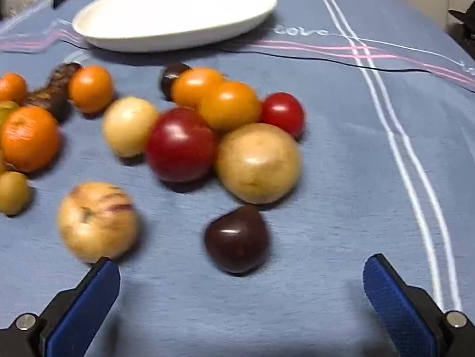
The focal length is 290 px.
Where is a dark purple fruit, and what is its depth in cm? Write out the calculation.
Location: (237, 239)
Endpoints: (209, 257), (267, 227)
Span in pixels = sqrt((267 - 209)^2 + (257 - 227)^2) = 65 px
Physical span: about 2.9 cm
Distance from the camera = focal length * physical span / span in pixels = 290 * 2.9 / 65 = 12.9 cm
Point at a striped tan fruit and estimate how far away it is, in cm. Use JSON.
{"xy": [98, 221], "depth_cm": 11.8}
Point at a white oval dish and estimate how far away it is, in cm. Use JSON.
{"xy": [176, 12], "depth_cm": 35.3}
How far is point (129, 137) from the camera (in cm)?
16.1
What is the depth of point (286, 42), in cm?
29.2
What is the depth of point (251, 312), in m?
0.120
